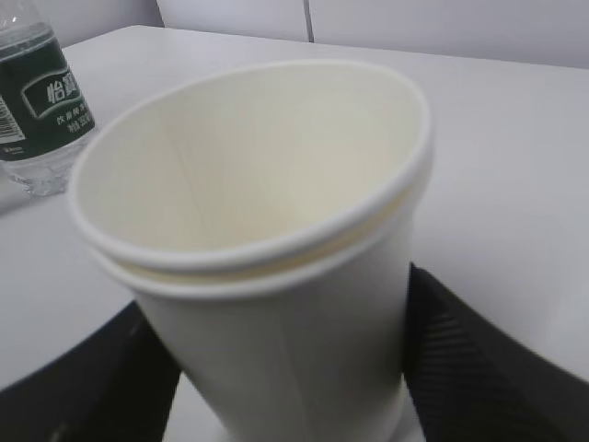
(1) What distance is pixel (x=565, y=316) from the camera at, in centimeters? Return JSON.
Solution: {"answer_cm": 14.4}
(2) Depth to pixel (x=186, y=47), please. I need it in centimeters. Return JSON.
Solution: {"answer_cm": 54.1}
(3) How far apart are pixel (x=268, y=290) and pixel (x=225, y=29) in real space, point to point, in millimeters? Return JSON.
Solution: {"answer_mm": 571}
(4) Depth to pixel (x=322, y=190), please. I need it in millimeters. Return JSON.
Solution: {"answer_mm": 124}
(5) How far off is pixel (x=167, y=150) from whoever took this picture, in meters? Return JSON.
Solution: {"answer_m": 0.111}
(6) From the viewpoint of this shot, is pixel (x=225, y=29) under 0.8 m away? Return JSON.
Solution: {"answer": true}
